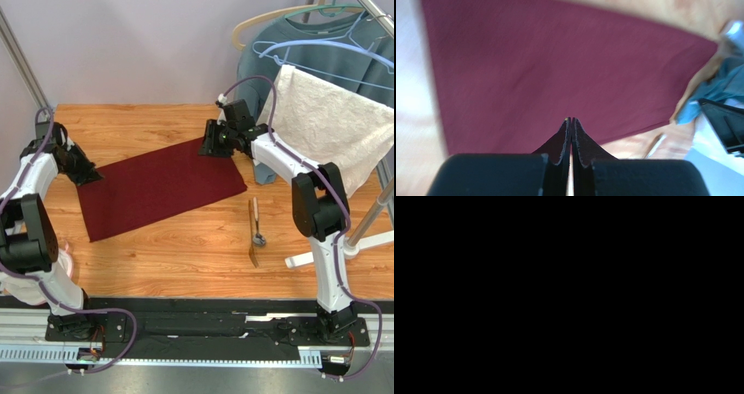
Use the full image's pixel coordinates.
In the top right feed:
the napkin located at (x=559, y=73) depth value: 0.232 metres.
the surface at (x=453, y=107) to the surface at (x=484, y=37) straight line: 0.080 metres.
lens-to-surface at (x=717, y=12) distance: 0.361 metres.
